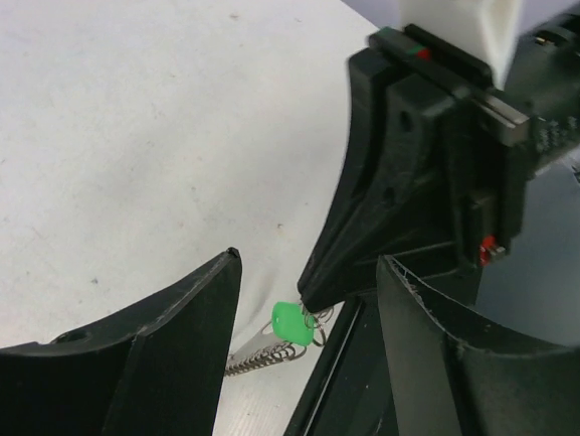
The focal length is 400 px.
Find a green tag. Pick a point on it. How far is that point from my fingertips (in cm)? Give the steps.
Where the fingertips would meet: pixel (306, 261), depth ≈ 14.9 cm
Green tag: pixel (292, 327), depth ≈ 21.1 cm
Forward = object depth - fingertip depth = 21.1 - 14.9 = 6.2 cm
Right of the fingertips ≈ -1.0 cm
Down from the fingertips ≈ 4.3 cm
Straight-line distance = √(forward² + right² + down²) = √(6.2² + (-1.0)² + 4.3²) = 7.6 cm
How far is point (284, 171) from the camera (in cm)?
48.1
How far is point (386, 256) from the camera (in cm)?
14.2
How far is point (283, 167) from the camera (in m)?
0.483
